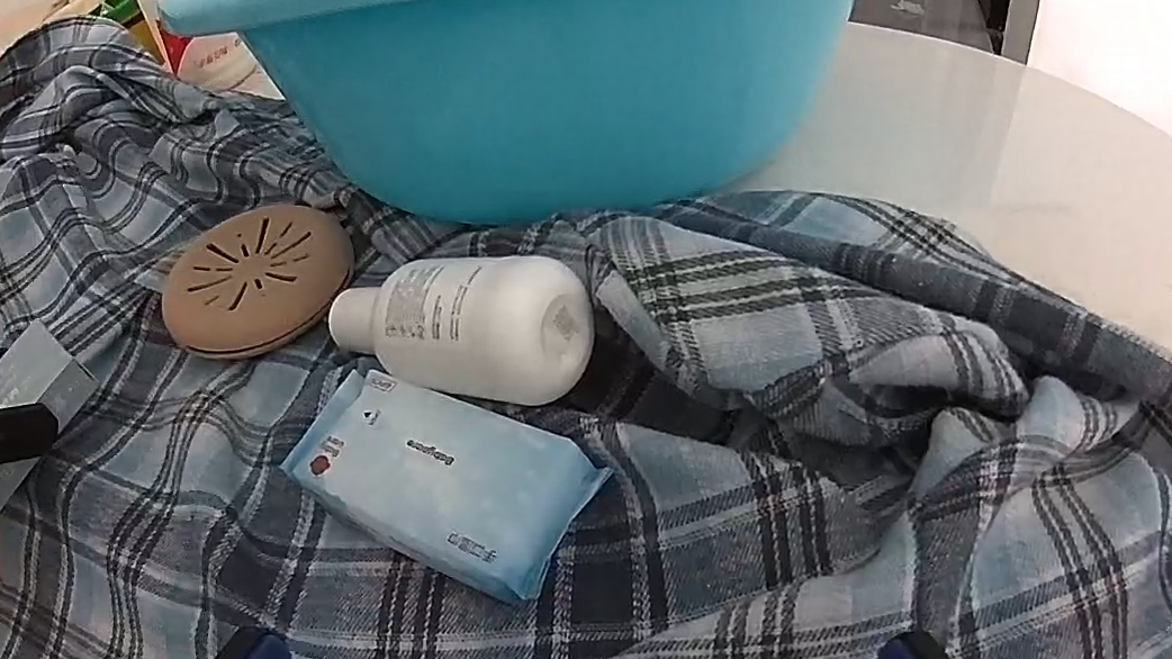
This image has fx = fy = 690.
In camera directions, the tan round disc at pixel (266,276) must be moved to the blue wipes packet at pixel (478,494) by 0.097 m right, 0.076 m down and 0.075 m back.
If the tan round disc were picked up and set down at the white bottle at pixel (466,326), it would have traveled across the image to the right.
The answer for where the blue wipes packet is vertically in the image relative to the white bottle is down.
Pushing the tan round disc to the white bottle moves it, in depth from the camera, closer
